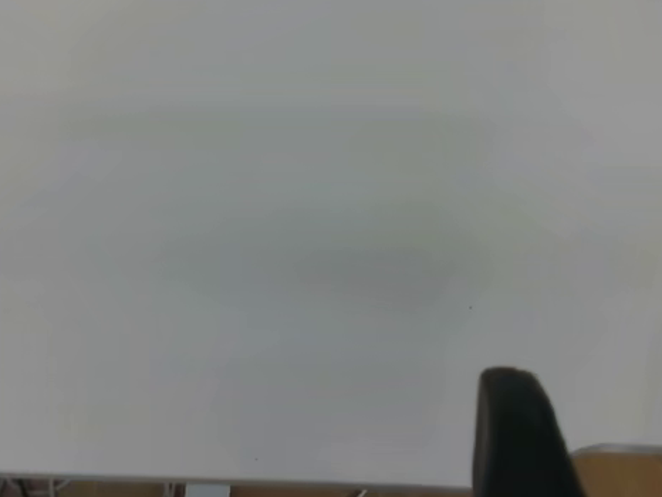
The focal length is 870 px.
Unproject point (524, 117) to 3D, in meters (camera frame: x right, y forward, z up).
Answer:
(0.126, 0.565, 0.086)

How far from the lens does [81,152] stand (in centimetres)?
56.7

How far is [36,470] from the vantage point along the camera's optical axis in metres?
0.484

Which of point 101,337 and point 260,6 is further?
point 260,6

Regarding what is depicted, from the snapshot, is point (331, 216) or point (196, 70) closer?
point (331, 216)

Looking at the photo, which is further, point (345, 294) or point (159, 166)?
point (159, 166)

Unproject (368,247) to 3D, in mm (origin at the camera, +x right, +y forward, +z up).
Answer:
(23, 532, 0)

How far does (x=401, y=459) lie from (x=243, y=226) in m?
0.171

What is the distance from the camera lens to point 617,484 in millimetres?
1550

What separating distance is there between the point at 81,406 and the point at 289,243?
15.2cm

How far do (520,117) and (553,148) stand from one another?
0.030m

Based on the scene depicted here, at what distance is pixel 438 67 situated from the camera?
22.99 inches

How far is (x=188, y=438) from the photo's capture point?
1.601ft

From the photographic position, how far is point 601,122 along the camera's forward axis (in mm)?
561

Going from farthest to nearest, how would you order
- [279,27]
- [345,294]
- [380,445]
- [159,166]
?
[279,27], [159,166], [345,294], [380,445]

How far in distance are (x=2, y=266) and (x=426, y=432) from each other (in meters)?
0.274

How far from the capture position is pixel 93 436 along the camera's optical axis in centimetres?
49.0

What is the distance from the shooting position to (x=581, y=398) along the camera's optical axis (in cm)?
48.8

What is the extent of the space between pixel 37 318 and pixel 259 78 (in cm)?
21.0

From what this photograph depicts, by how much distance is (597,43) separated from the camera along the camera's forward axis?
23.10 inches

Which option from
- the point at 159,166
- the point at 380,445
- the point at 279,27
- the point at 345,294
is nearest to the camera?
the point at 380,445

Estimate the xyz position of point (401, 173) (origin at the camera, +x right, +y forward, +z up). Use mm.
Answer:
(45, 552, 48)

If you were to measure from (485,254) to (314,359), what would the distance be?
0.122 meters
